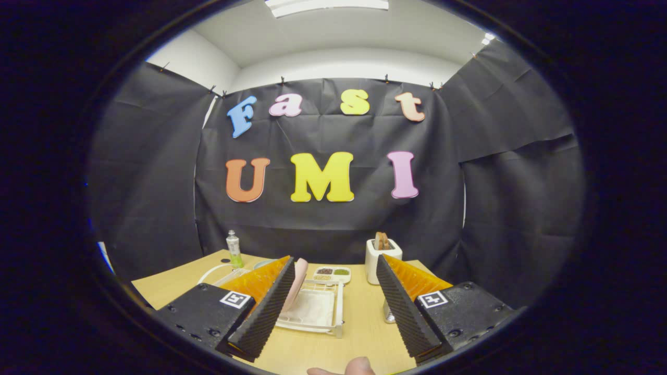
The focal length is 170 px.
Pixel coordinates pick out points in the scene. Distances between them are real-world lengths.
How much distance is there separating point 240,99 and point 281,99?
0.40m

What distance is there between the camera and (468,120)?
714 mm

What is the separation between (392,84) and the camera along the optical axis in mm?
1006

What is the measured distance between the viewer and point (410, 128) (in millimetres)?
968

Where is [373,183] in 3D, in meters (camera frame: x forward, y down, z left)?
(0.935, -0.050, -0.197)

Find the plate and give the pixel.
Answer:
[297,284]

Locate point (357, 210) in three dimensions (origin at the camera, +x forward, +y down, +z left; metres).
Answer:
(0.916, 0.122, -0.103)

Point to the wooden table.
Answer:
(365, 333)

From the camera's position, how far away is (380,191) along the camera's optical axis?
0.93 meters

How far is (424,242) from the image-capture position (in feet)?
2.94

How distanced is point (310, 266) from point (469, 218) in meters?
0.97

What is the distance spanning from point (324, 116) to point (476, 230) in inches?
48.33

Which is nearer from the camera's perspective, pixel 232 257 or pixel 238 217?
pixel 232 257

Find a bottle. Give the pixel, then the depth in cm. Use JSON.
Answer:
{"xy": [234, 249], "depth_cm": 61.3}

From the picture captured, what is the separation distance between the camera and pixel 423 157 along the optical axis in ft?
3.06

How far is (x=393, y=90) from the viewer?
1.00 meters

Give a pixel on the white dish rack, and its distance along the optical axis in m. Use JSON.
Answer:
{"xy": [318, 312], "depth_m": 0.348}

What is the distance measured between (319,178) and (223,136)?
0.82 meters

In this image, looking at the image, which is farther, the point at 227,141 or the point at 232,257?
the point at 227,141

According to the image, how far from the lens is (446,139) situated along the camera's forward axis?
3.019ft

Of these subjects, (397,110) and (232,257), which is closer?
(232,257)

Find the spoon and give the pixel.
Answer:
(389,317)
